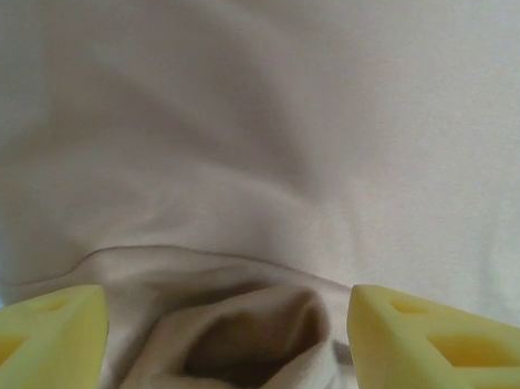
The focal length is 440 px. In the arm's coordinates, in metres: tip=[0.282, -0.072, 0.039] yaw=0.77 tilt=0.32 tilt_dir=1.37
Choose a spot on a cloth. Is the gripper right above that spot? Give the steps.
Cloth: at (256, 87)
Where the gripper would land: (200, 248)
Error right in the image ≈ 0.015 m
Error up in the image ≈ 0.044 m
Image right, in the arm's axes = (cos(yaw), sin(yaw)) = (cos(0.77), sin(0.77)) = (0.718, 0.696)
Image up, in the arm's axes = (-sin(yaw), cos(yaw)) = (-0.696, 0.718)
Move = error right × image right + error up × image up = 0.015 × (0.718, 0.696) + 0.044 × (-0.696, 0.718) = (-0.020, 0.042) m
Target = tip + move = (0.282, -0.072) + (-0.020, 0.042) = (0.262, -0.030) m
Length of the move = √((-0.020)² + 0.042²) = 0.047 m
Lined up (within 0.02 m)? 0.047 ≥ 0.02, so no
